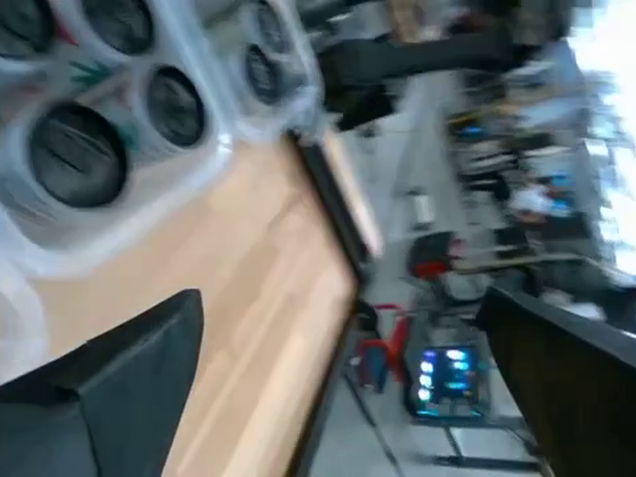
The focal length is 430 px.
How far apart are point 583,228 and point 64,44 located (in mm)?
4901

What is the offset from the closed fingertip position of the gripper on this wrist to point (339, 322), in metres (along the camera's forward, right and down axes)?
(0.648, 0.033, 0.129)

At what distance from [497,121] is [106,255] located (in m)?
4.969

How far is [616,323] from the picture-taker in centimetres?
287.9

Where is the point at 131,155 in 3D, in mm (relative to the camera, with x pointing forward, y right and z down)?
(232, -103, -46)

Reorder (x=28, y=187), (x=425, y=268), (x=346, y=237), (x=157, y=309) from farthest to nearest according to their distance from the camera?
(x=425, y=268)
(x=346, y=237)
(x=28, y=187)
(x=157, y=309)

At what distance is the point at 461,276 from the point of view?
4202mm

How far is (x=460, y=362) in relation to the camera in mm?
3393

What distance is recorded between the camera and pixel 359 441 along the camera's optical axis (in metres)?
2.390

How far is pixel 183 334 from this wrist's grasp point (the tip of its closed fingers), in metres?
0.039

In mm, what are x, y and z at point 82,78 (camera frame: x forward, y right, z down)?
(218, -123, -83)

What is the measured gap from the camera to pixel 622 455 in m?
0.069

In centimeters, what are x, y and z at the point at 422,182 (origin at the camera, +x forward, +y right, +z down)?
(431.5, 102.2, -55.7)

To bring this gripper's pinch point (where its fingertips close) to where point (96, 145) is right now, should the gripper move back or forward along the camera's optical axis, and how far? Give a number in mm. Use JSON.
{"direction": "forward", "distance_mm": 104}

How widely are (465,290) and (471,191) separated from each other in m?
1.211

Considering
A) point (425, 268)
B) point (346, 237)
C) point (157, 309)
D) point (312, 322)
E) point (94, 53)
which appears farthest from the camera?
point (425, 268)

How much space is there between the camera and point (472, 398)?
319.9 cm

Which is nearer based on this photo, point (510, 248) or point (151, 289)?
point (151, 289)

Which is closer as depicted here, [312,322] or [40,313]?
[40,313]

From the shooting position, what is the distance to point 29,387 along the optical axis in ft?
0.193

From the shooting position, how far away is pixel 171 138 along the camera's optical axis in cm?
26.1

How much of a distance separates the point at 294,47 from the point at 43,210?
367 millimetres

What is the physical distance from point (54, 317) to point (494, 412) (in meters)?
3.405

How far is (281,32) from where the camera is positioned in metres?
0.457

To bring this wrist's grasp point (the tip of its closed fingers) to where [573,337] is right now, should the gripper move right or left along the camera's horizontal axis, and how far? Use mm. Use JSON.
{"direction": "right", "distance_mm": 40}

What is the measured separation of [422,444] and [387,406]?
2.192 feet

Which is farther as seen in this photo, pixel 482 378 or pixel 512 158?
pixel 512 158
